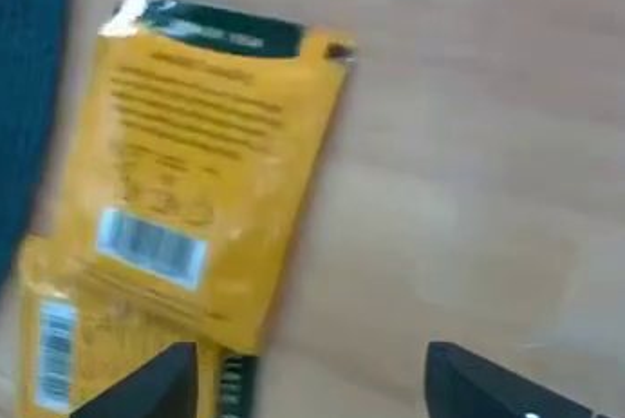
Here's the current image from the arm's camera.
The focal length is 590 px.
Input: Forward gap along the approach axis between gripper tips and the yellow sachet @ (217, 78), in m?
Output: Roughly 0.048 m.
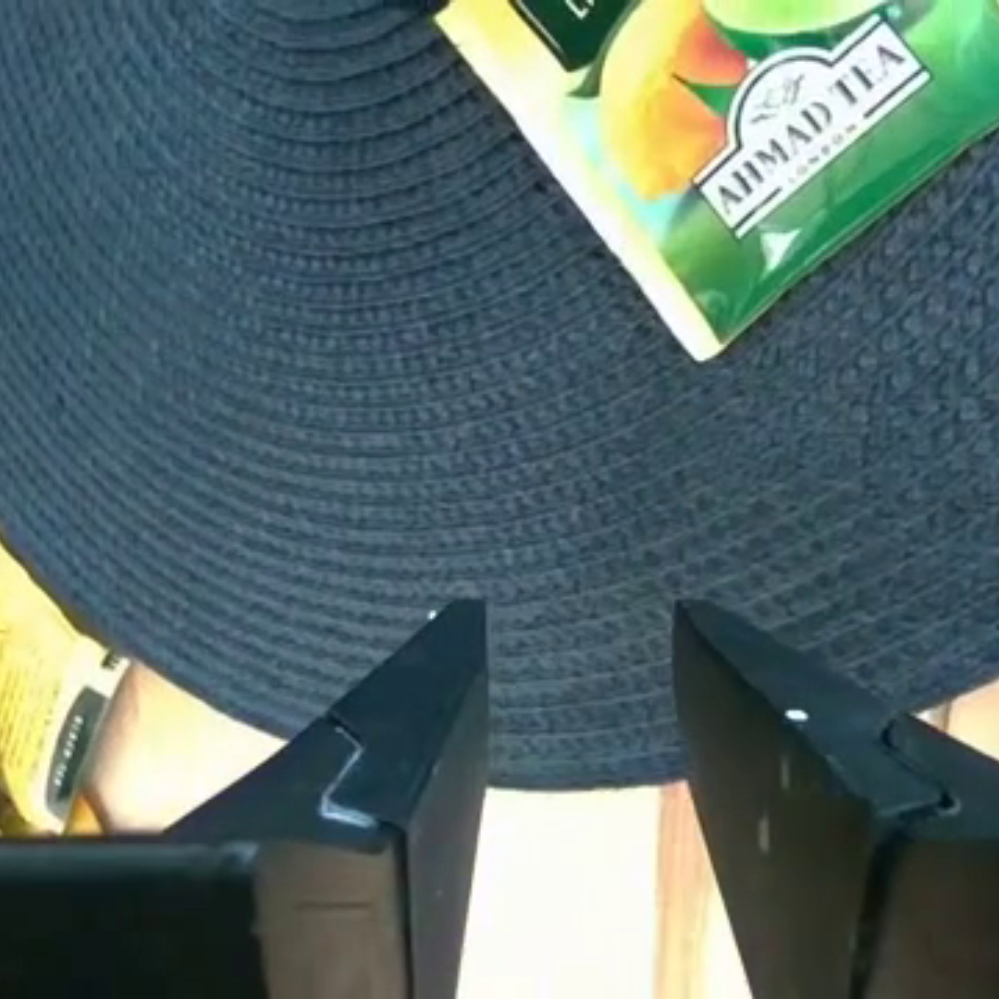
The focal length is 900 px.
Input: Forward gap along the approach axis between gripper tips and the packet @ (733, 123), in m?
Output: Roughly 0.049 m.
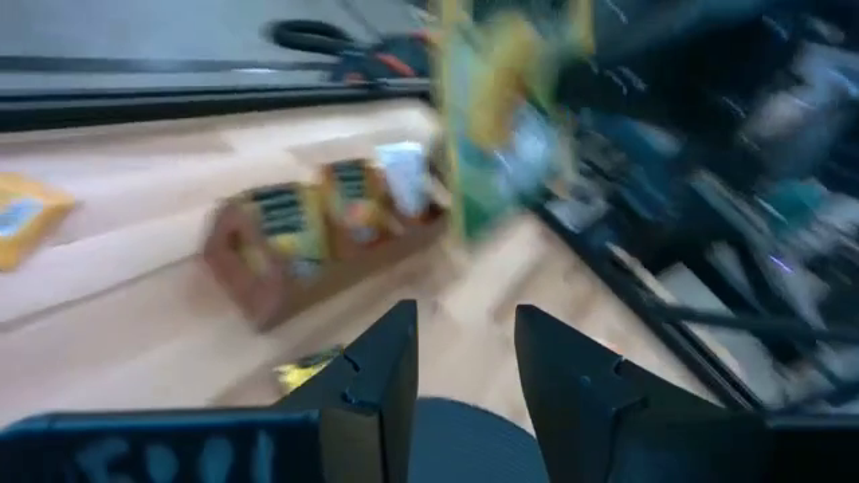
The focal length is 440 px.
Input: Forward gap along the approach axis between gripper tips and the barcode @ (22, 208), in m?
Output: Roughly 0.154 m.
